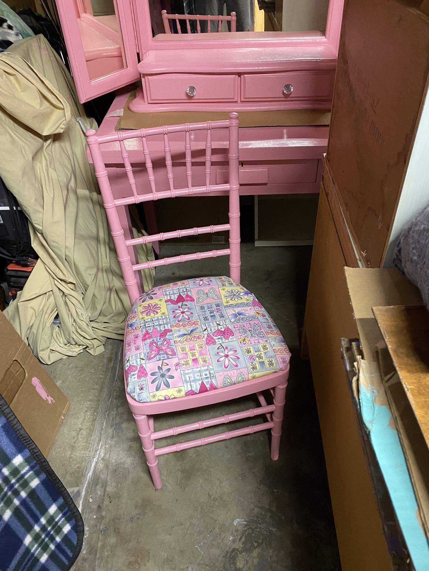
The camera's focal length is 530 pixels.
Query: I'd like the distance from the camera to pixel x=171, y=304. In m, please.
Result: 1.48
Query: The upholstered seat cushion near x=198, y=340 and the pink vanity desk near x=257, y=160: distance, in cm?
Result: 59
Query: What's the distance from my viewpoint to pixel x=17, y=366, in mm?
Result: 1520
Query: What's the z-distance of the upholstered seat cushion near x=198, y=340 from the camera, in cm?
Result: 137
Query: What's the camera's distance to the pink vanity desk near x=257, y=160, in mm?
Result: 1604
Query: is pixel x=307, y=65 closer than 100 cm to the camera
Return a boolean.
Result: False
